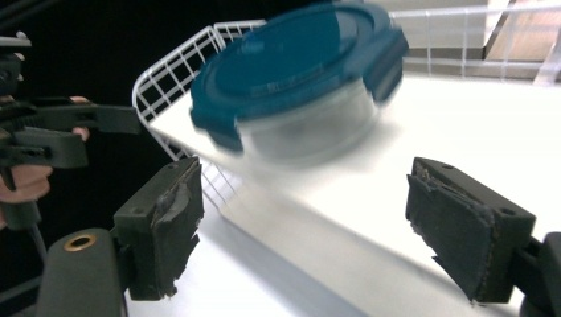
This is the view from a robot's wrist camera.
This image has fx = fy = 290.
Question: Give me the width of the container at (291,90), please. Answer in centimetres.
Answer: Around 13.2 centimetres, I'd say.

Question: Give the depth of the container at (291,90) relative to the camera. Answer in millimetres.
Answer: Close to 168 millimetres.

